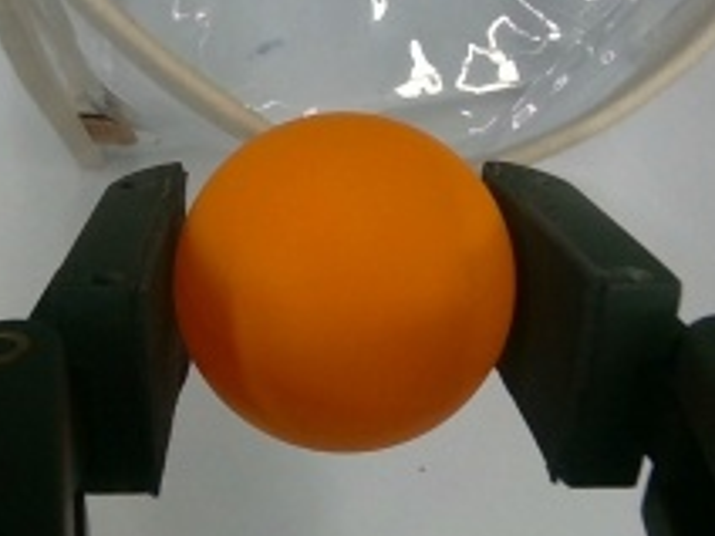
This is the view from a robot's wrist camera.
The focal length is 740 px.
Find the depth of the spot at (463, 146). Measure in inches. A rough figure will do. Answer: 12 inches
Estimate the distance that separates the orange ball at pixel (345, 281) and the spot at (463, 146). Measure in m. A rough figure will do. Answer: 0.24 meters
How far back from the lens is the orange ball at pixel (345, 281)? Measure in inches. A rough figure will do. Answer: 3 inches
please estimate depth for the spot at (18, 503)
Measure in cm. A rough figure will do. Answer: 5 centimeters
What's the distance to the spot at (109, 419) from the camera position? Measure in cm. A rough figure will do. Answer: 8 centimeters
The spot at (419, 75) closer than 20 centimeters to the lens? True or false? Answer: false
